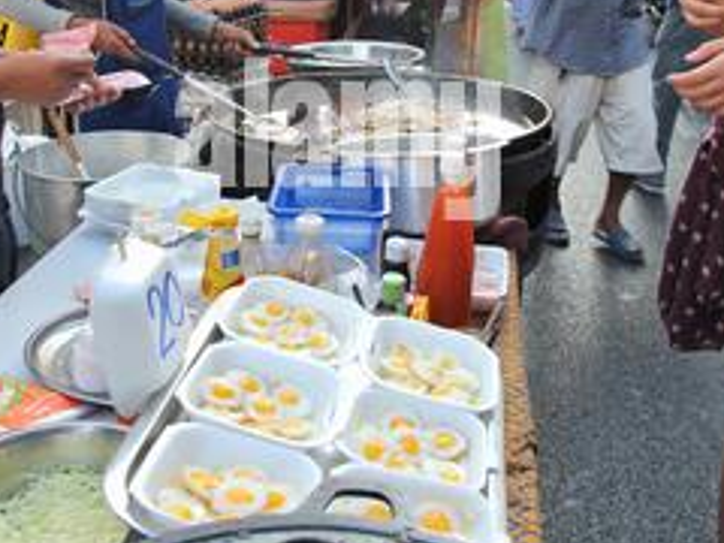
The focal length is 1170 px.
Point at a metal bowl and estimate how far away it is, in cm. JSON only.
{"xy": [1, 484], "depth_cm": 126.3}
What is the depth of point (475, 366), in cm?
152.3
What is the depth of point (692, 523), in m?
2.395
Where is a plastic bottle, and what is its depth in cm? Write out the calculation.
Position in the image: (137, 324)
Edges: (128, 414), (143, 242)
Size in pixels = √((143 − 128)² + (414 − 242)²) = 173 px
Actual size ≈ 19.5 cm
Depth = focal length × actual size ÷ size in pixels = 1170 × 19.5 ÷ 173 = 131.9 cm
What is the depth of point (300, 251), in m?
1.708
